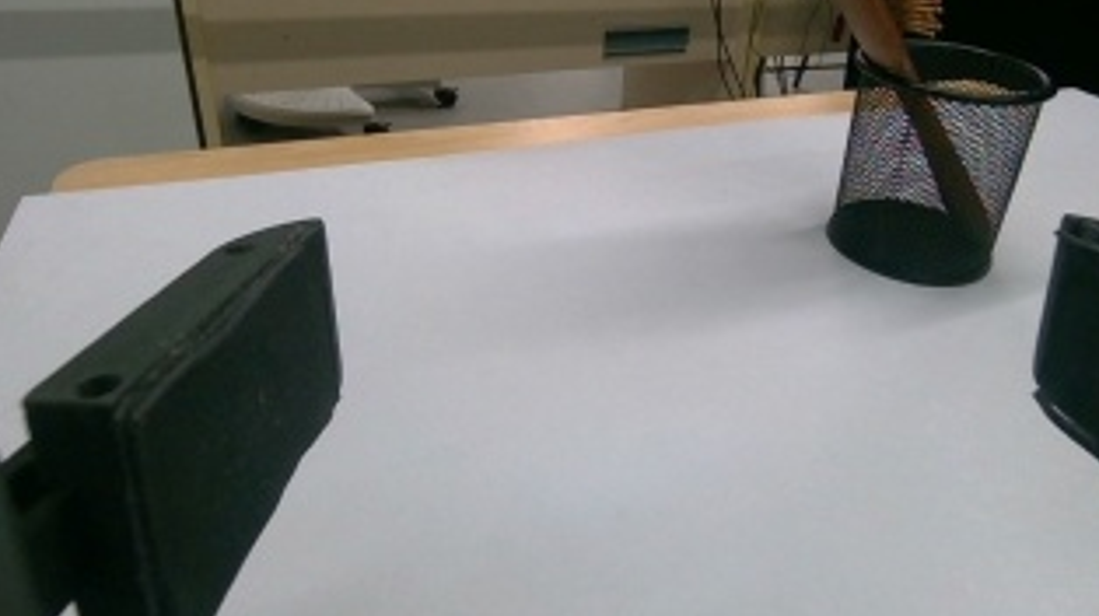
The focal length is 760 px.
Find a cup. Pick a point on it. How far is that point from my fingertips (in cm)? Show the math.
Where the fingertips would meet: pixel (674, 245), depth: about 11.2 cm
Cup: pixel (939, 127), depth: about 33.2 cm
Forward = object depth - fingertip depth = 33.2 - 11.2 = 22.0 cm
Right of the fingertips: about 13.8 cm
Down from the fingertips: about -3.9 cm
Distance = sqrt(forward^2 + right^2 + down^2) = sqrt(22.0^2 + 13.8^2 + (-3.9)^2) = 26.3 cm
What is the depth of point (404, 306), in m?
0.316
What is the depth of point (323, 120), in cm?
194.6
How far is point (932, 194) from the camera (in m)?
0.346
